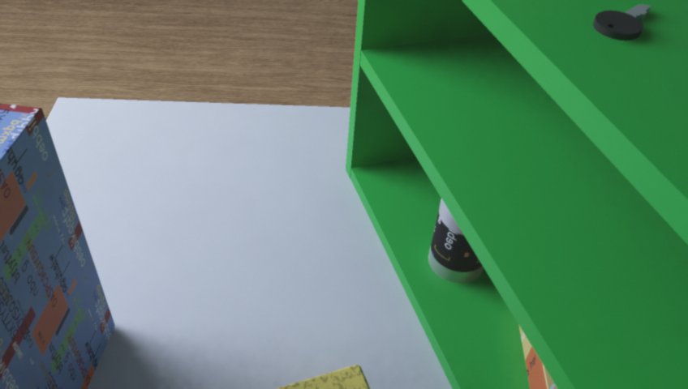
Is the camera more than 28 in away from the key at pixel (621,23)? nope
i need the depth for the point at (62,258)
Round it. about 16 in
how much further is the point at (397,275) than the point at (15,129) from the cam
Round it. about 9 in
Which lies at the greater depth: the point at (56,300) or the point at (569,112)? the point at (56,300)
